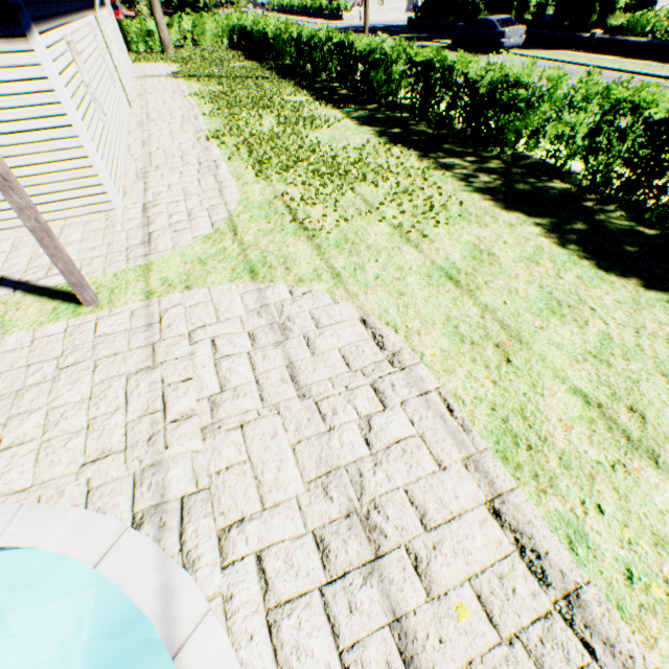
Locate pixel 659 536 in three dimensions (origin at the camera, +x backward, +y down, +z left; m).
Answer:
(-2.62, 1.59, -2.55)

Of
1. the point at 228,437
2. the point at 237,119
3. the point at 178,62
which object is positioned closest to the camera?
the point at 228,437

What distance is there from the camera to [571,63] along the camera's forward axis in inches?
683

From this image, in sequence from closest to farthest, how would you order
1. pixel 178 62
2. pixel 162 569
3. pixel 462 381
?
pixel 162 569
pixel 462 381
pixel 178 62

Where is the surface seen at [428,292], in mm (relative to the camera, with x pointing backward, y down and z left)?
(-4793, -607, -1341)

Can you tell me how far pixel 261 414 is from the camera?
347 centimetres

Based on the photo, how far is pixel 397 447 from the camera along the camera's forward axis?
318 centimetres

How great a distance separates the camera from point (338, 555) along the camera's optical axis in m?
2.59

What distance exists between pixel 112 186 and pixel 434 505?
7.78 metres

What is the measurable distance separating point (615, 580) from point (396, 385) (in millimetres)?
2220

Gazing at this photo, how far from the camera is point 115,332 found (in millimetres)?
4375

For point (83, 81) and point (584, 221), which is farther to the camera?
point (83, 81)

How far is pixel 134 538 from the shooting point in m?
2.67

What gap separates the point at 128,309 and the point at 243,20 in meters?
31.2

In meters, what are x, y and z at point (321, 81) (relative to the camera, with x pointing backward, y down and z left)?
(-16.11, -12.21, 0.63)

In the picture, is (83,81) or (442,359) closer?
(442,359)

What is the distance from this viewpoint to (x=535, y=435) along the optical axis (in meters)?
3.24

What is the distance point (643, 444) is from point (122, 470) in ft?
16.0

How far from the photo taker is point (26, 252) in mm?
5836

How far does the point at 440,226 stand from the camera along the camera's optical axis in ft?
20.0

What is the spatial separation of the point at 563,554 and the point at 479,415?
1.24 metres

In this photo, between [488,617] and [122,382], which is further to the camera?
[122,382]

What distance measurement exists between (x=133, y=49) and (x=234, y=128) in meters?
25.2
